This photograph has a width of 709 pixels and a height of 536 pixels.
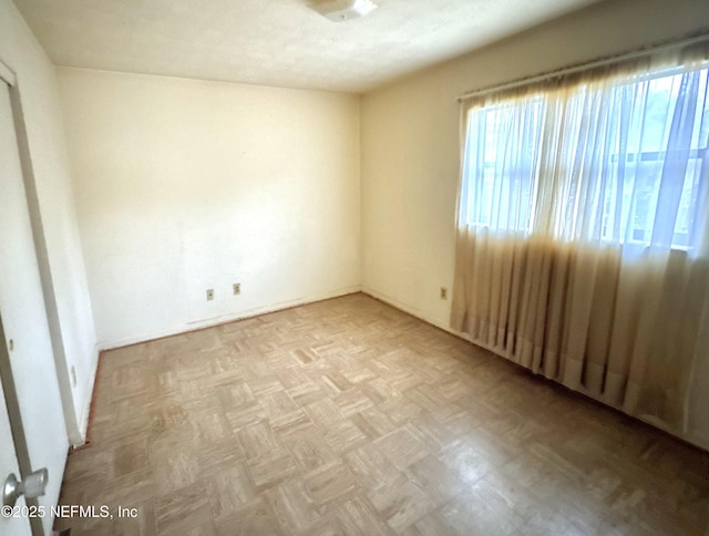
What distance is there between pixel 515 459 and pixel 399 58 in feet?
9.35

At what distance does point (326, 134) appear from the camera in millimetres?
3949

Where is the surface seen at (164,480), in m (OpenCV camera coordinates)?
(-0.94, 1.05, 1.73)

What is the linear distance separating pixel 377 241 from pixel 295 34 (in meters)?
2.39

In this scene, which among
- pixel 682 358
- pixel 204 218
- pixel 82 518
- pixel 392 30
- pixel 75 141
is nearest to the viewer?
pixel 82 518

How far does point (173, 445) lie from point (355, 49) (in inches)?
111

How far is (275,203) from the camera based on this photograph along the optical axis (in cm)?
377

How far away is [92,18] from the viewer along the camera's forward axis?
6.36ft

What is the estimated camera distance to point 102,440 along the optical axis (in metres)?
2.00

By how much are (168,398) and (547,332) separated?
266 cm

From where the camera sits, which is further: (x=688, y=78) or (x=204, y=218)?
(x=204, y=218)

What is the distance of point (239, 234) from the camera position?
11.9 feet

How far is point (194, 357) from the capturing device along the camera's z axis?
2965 mm

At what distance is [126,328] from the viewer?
3182mm

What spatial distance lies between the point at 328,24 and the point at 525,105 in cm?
140

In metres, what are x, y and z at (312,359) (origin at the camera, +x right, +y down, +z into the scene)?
(-0.35, 0.76, 2.90)

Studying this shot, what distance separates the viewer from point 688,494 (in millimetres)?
1620

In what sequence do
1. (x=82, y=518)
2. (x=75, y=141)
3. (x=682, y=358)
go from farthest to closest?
(x=75, y=141), (x=682, y=358), (x=82, y=518)

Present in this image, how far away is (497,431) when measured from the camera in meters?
2.04

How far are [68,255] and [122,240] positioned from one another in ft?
2.50

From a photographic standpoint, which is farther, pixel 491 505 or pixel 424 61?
pixel 424 61

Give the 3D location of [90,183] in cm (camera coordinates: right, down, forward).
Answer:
(-217, -70, 287)

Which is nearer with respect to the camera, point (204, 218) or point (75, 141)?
point (75, 141)
